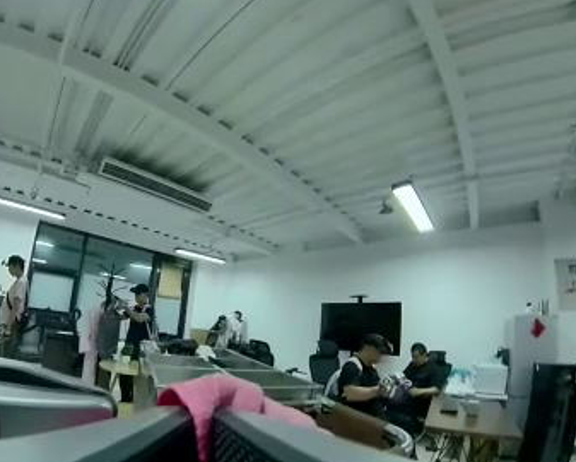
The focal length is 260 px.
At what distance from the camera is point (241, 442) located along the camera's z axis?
7.0 centimetres

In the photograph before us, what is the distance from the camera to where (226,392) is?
0.095 meters

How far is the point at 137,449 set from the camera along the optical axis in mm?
50

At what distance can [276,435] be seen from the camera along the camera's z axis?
0.070 metres

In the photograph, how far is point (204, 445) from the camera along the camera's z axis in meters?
0.078

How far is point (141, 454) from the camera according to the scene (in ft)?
0.165

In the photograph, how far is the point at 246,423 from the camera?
77 millimetres
